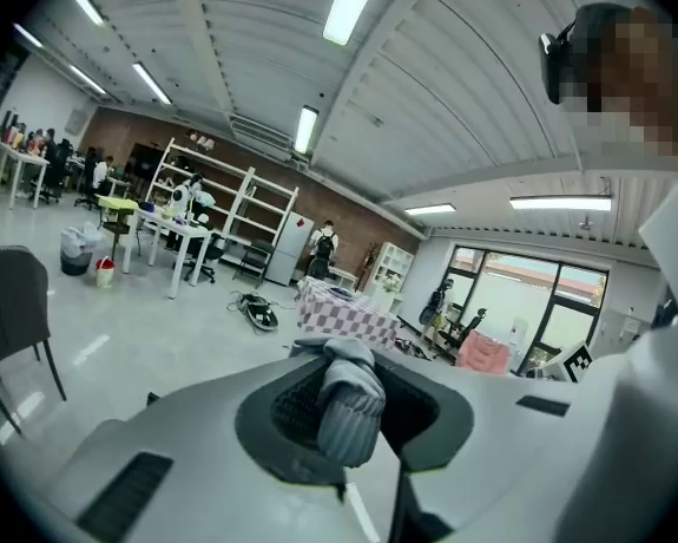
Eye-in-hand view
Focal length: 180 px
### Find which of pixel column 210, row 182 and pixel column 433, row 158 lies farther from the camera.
Pixel column 210, row 182.

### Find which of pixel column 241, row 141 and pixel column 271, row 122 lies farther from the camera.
Pixel column 241, row 141.

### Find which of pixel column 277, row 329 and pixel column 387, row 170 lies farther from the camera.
Pixel column 387, row 170.

